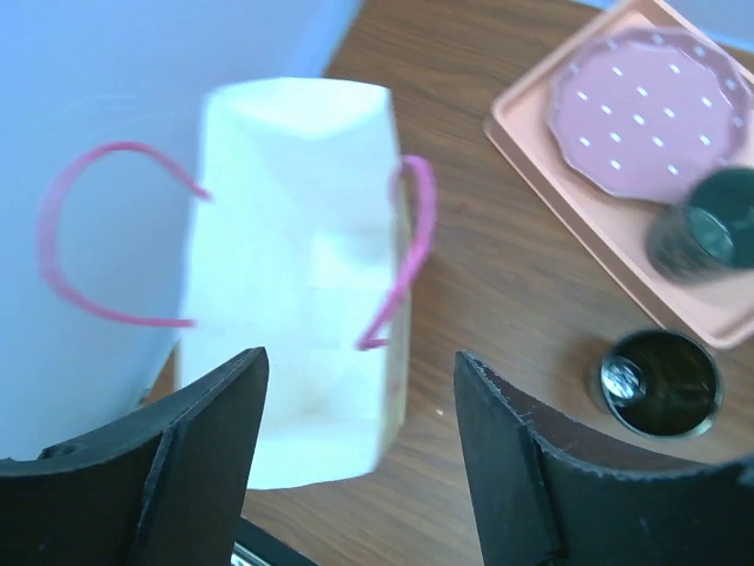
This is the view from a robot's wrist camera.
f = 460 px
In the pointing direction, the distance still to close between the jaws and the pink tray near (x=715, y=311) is 7.7 in.
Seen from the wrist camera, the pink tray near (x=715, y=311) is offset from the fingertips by 13.1 in to the right.
